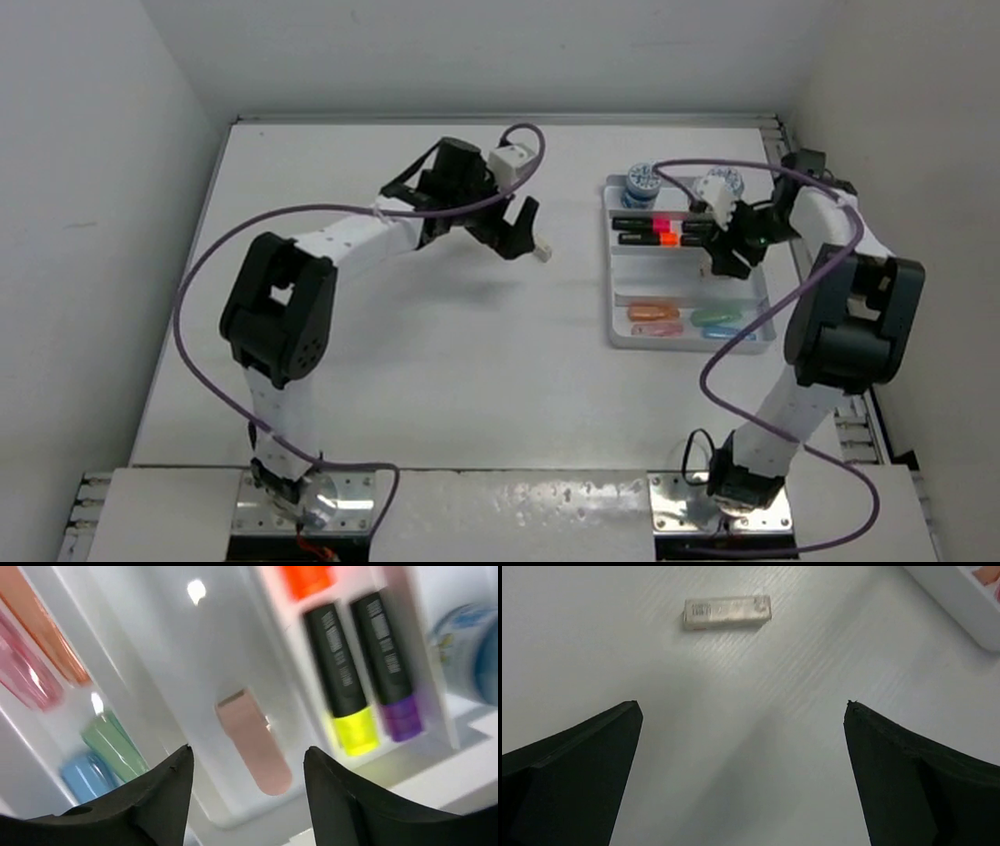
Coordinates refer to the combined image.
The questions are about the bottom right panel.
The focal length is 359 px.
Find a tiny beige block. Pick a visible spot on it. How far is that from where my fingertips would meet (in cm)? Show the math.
Where the fingertips would meet: at (739, 710), depth ≈ 14.9 cm
Tiny beige block: at (727, 611), depth ≈ 22.3 cm
Forward = object depth - fingertip depth = 22.3 - 14.9 = 7.4 cm
Right of the fingertips ≈ -1.0 cm
Down from the fingertips ≈ -5.3 cm
Distance = √(forward² + right² + down²) = √(7.4² + (-1.0)² + (-5.3)²) = 9.2 cm
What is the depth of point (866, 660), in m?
0.270
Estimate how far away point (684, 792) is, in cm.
24.2
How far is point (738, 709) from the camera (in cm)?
25.1
